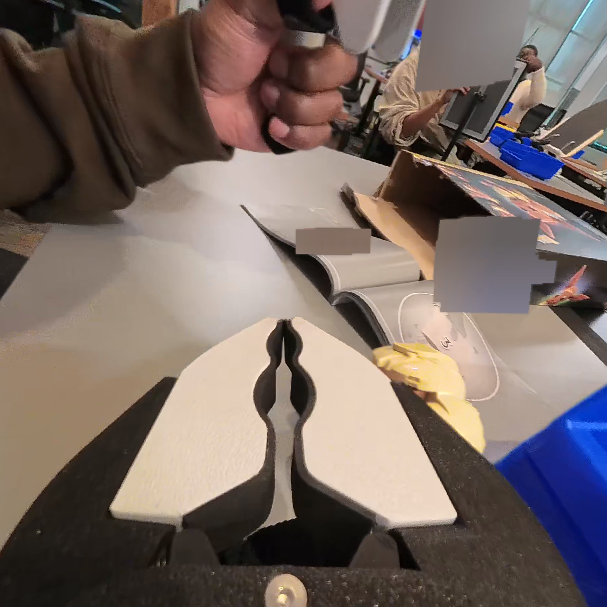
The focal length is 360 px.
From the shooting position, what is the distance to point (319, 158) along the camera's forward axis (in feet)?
2.276

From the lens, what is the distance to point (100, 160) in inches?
10.45

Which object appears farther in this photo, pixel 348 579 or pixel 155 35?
pixel 155 35

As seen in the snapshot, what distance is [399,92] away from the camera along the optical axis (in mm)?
2226

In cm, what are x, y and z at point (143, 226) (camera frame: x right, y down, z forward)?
(-14.7, -6.6, 33.3)

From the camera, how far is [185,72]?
0.780 ft

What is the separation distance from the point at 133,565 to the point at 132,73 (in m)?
0.278

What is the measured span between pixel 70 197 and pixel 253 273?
15.1 cm

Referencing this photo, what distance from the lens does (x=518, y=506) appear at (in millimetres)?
65

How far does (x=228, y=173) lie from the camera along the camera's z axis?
1.626ft

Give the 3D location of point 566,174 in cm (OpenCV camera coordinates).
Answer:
(277.9, -132.2, 424.8)

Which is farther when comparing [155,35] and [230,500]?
[155,35]

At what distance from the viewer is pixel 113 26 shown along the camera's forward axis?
248mm

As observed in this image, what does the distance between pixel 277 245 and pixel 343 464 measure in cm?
33.2

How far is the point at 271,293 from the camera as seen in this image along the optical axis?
12.46 inches

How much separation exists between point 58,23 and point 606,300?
236.5 cm

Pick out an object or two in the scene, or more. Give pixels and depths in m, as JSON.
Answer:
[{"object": "cardboard box", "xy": [410, 193], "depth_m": 0.612}, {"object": "grey table", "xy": [143, 296], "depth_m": 0.260}, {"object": "open grey booklet", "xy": [363, 273], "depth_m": 0.357}]
